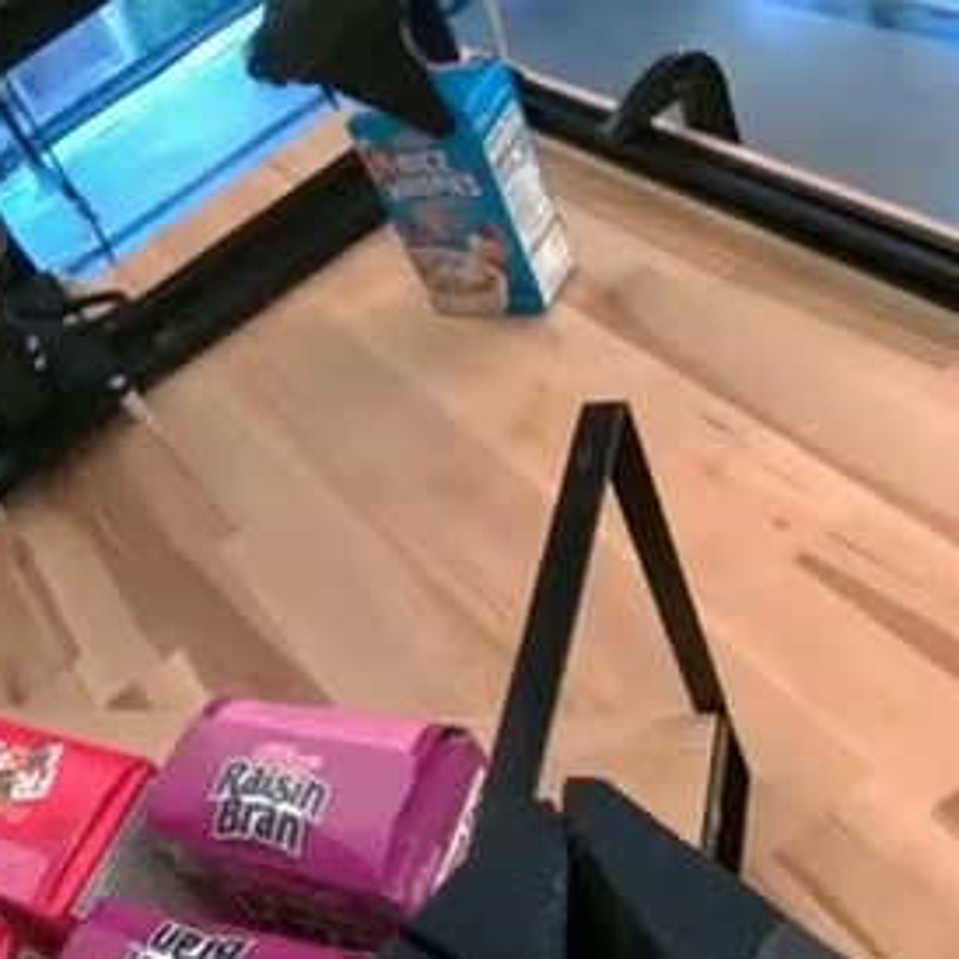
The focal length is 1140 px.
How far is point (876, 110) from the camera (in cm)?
215.8
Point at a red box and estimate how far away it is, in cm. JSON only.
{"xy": [12, 824], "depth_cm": 27.4}
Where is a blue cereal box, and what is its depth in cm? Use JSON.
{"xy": [477, 225], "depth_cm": 57.3}
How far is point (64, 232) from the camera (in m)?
2.978
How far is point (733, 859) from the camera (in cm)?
37.5
